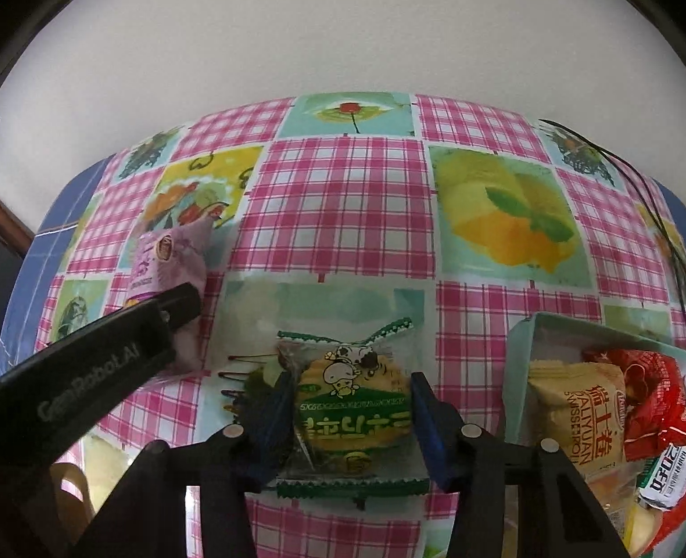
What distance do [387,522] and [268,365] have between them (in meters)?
0.099

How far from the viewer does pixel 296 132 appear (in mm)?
212

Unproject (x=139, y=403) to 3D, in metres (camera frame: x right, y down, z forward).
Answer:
(-0.130, 0.074, 0.125)

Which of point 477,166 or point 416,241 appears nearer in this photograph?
point 416,241

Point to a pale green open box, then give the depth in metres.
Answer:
(519, 349), 0.100 metres

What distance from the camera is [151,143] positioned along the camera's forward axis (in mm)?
260

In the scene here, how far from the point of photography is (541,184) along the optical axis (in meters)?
0.166

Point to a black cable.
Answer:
(657, 223)

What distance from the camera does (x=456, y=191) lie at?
16.6 centimetres

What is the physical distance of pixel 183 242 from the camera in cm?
13.9

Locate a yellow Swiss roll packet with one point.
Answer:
[581,416]

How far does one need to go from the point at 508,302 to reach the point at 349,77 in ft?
0.853

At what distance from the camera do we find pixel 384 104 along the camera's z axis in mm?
223

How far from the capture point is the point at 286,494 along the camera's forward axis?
85 millimetres

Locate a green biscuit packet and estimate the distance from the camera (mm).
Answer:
(353, 420), 94 mm

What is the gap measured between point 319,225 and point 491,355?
4.74 inches

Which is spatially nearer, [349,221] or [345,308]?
[345,308]

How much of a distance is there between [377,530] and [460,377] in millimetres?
86

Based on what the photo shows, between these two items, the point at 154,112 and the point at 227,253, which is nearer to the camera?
the point at 227,253

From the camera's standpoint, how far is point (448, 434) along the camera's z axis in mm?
70

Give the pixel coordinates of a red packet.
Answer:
(653, 394)

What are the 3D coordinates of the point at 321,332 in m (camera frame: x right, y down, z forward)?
(-0.011, 0.027, 0.136)
